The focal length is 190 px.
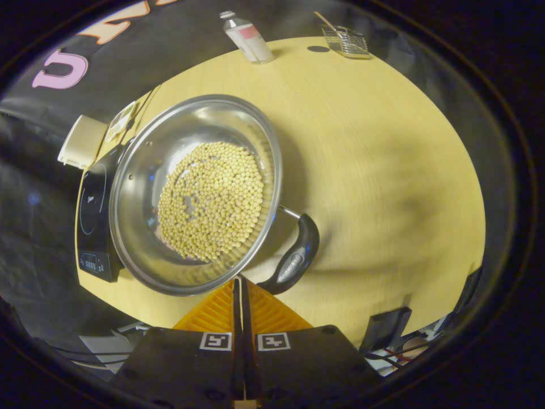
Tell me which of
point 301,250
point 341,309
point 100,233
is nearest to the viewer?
point 301,250

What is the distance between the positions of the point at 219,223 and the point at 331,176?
0.155m

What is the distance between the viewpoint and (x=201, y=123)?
219 millimetres

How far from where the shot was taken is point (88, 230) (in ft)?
0.929

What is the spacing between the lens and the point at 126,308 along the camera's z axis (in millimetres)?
264

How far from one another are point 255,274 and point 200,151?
8.34 inches

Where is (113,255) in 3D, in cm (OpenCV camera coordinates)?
(-32.1, 12.2, 25.4)

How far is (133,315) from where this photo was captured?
0.254 meters

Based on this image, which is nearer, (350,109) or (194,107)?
(194,107)

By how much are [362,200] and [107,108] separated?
921 millimetres

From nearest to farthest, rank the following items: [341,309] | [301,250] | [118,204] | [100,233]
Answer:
[301,250], [341,309], [118,204], [100,233]

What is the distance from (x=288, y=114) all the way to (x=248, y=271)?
263 mm

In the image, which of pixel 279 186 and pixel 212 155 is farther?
pixel 212 155

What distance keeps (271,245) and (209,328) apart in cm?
15.0

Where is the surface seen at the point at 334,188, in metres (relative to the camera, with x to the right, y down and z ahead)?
(0.076, -0.021, 0.211)

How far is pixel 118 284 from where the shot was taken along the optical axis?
284 millimetres

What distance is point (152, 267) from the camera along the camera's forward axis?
0.196 meters

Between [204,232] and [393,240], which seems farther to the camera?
[204,232]

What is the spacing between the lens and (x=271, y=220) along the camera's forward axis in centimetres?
13.6

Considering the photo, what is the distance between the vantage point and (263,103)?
0.269 m

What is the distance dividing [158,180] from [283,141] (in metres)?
0.214

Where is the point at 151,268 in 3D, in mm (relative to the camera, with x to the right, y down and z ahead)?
(-161, 101, 193)

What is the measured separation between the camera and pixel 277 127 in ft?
0.821
